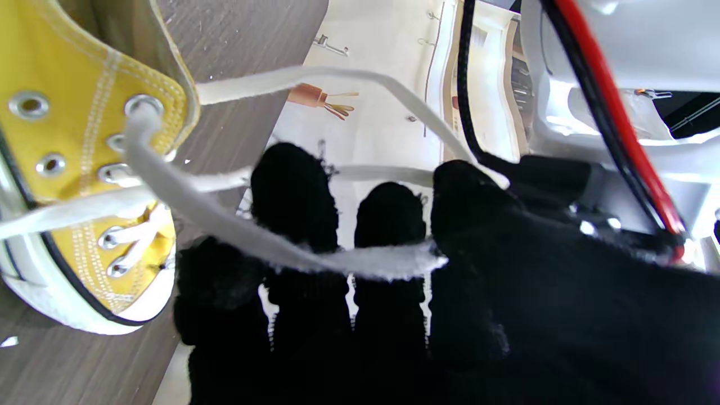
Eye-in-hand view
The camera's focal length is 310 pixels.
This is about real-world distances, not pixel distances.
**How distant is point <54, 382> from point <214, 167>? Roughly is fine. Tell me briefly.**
Looks like 23 centimeters.

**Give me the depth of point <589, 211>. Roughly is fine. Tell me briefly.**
Approximately 12 centimeters.

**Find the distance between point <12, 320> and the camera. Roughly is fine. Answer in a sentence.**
It's 15 centimeters away.

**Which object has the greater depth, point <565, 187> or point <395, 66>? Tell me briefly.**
Looks like point <395, 66>.

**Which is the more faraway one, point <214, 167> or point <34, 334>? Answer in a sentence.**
It would be point <214, 167>.

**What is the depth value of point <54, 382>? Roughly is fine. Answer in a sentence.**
That's 19 centimeters.

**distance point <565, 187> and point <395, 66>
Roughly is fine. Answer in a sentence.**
It's about 65 centimeters.

